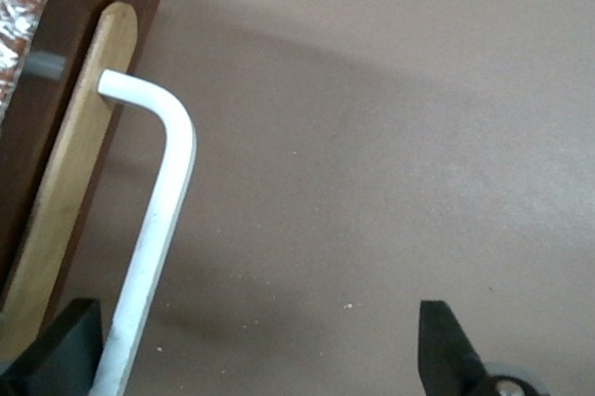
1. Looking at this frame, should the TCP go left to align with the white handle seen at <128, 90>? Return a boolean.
True
